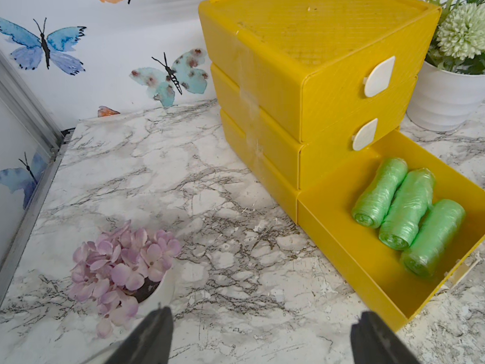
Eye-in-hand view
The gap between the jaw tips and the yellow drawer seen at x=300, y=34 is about 24.9 centimeters.
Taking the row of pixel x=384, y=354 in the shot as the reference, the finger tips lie above it.
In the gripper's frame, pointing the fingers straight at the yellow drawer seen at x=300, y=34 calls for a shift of 4.2 centimeters right and 6.5 centimeters up.
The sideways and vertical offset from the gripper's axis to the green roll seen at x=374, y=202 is 14.9 centimeters right and 12.3 centimeters down.
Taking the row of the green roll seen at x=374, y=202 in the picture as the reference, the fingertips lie below it.
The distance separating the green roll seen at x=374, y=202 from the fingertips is 31.0 centimeters.
